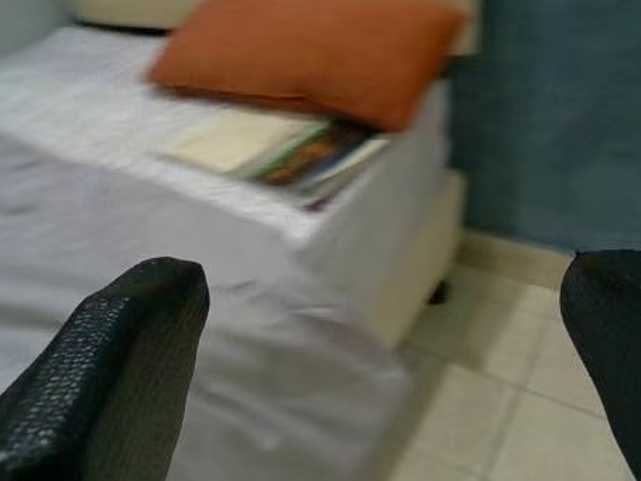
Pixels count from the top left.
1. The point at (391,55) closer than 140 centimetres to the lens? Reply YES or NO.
YES
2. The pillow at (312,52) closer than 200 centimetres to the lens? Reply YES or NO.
YES
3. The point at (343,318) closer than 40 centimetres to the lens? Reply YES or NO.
NO
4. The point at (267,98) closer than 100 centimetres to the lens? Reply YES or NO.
YES
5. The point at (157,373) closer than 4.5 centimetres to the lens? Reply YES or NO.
NO
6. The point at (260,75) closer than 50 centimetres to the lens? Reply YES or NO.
NO
